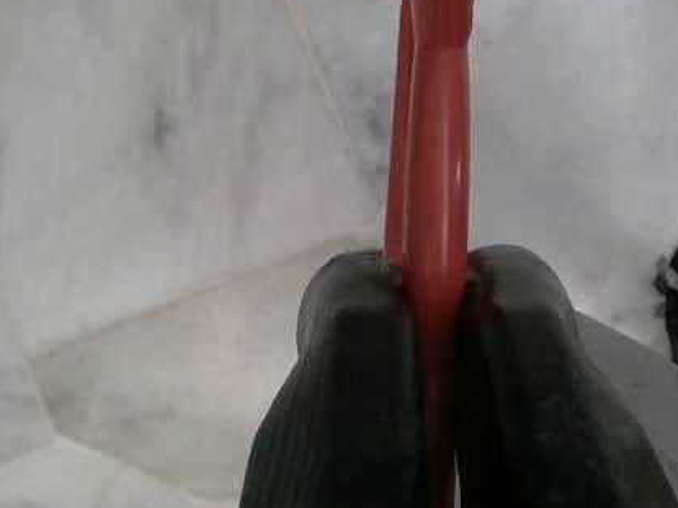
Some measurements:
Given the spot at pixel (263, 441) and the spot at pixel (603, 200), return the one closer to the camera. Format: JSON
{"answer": "spot at pixel (263, 441)"}
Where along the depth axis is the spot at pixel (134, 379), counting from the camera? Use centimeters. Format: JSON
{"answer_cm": 66.0}
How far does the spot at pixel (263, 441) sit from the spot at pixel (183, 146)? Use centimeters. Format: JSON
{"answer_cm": 59.6}
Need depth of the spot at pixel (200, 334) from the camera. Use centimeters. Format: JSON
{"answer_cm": 65.1}
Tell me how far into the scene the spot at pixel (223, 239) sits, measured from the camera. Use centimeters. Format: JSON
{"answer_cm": 63.9}
